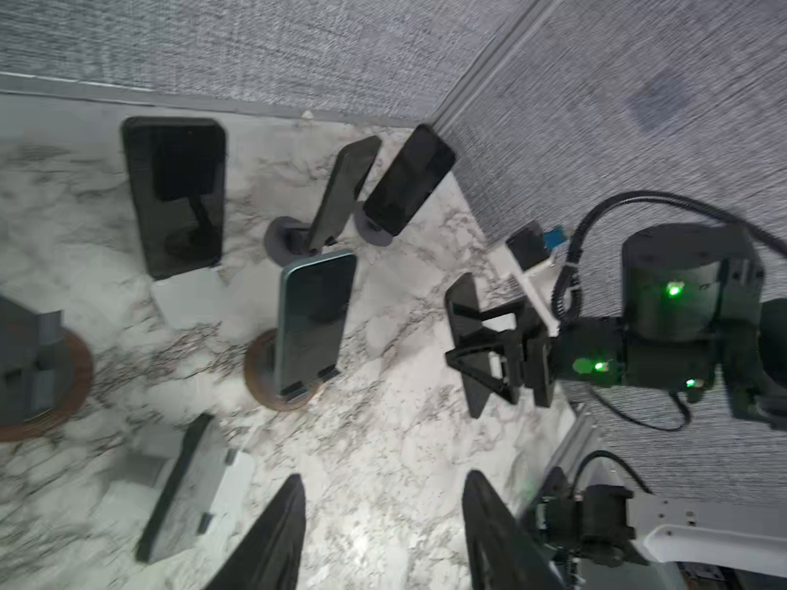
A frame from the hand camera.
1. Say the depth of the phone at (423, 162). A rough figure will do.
approx. 18 inches
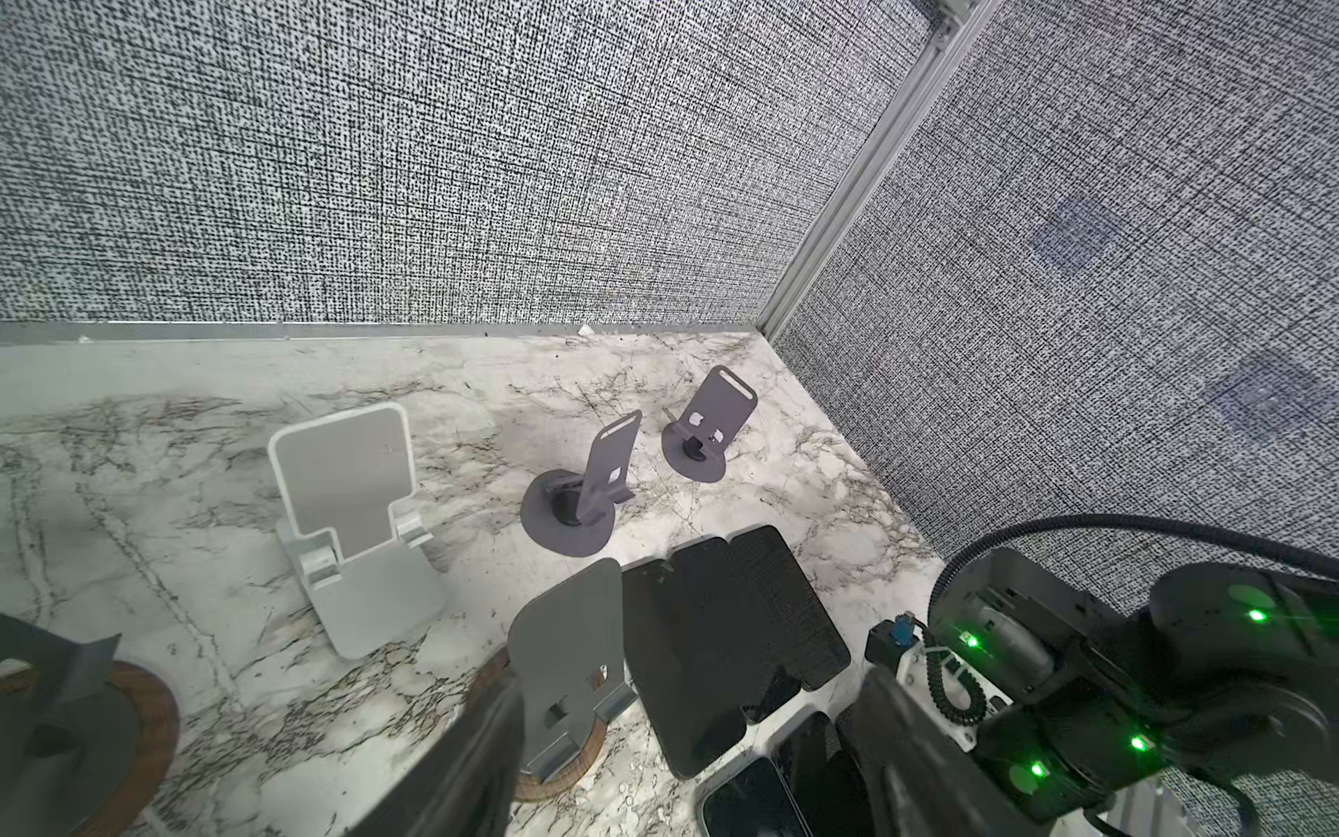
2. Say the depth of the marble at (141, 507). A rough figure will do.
approx. 11 inches
